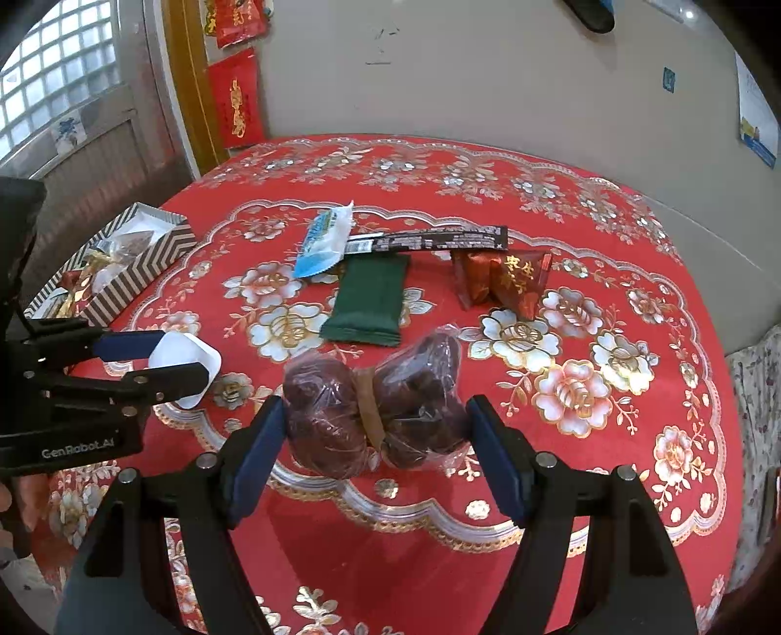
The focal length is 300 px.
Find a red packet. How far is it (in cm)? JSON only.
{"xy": [229, 97], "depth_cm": 53.4}
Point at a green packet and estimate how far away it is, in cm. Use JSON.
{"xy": [367, 309], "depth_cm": 20.6}
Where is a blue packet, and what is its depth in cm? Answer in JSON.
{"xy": [323, 245], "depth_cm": 22.9}
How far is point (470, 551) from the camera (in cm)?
11.1
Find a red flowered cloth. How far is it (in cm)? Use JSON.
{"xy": [391, 550], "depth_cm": 11.6}
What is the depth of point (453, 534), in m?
0.119
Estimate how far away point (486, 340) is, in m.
0.194
